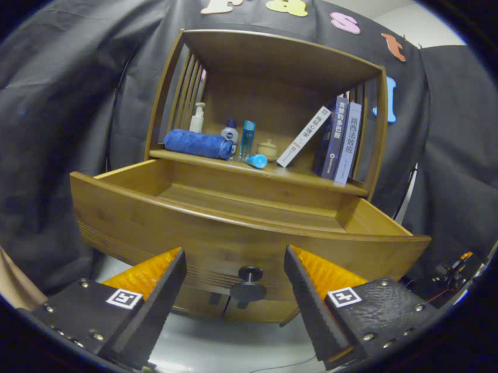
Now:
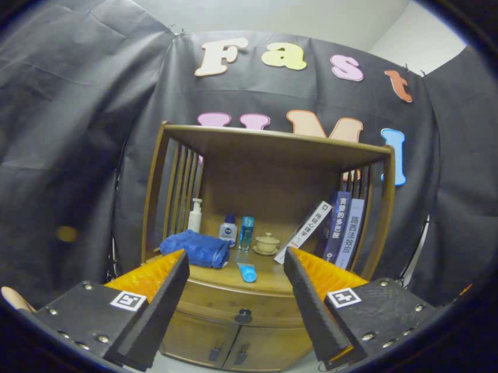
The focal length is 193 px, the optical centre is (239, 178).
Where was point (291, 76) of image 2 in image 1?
[293, 20]
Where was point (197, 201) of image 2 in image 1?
[200, 105]
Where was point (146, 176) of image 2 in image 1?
[147, 93]
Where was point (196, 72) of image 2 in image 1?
[201, 11]
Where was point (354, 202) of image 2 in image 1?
[352, 106]
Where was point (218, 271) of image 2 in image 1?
[225, 161]
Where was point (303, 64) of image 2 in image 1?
[305, 13]
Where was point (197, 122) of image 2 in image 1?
hidden
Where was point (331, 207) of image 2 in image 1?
[331, 112]
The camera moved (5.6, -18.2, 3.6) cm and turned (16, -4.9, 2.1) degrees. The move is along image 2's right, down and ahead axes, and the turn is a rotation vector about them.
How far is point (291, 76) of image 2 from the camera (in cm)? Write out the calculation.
Same point in image 1: (293, 20)
Lens distortion: too large to triangulate
Depth by eye ≈ 81.4 cm
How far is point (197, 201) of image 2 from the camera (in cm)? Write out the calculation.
Same point in image 1: (200, 105)
Lens distortion: too large to triangulate
Depth by eye ≈ 63.1 cm
